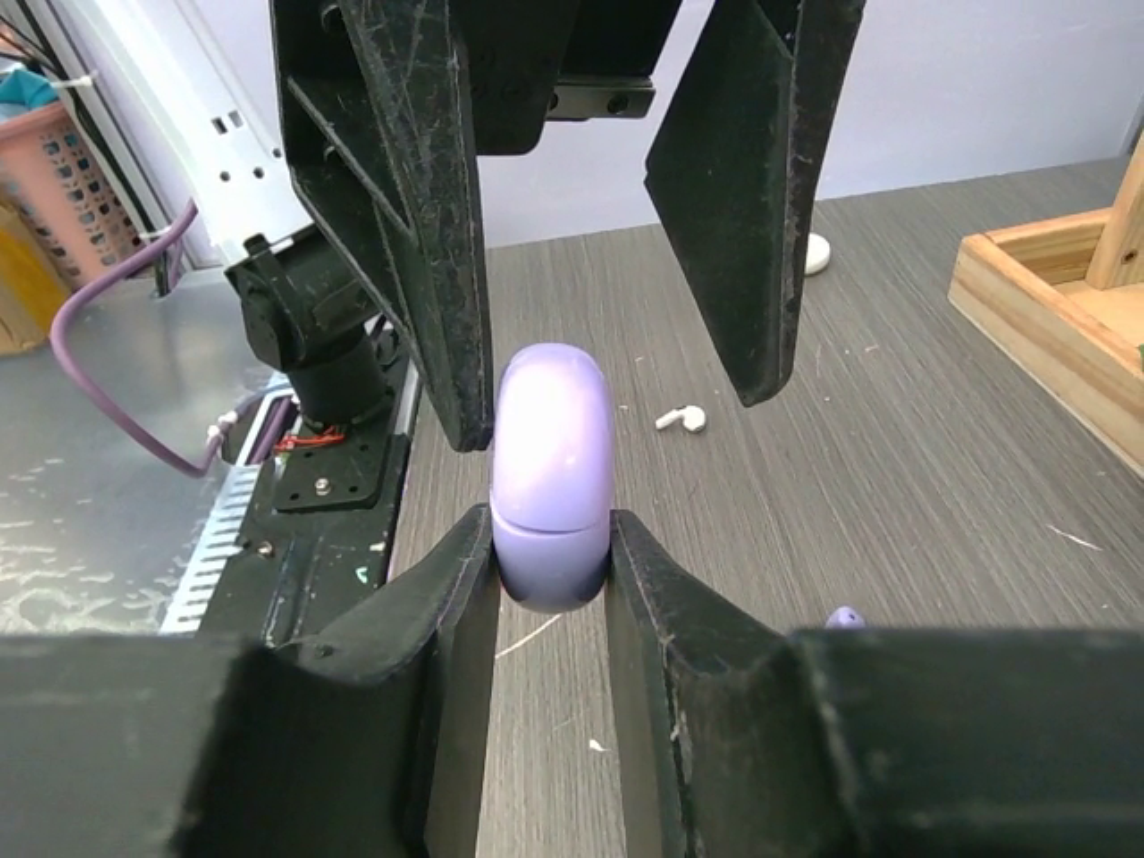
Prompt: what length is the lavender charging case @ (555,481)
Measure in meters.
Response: Approx. 0.046 meters

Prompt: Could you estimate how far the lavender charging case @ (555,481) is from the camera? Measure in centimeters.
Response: Approx. 11.1 centimeters

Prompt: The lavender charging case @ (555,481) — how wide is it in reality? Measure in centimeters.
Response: Approx. 2.0 centimeters

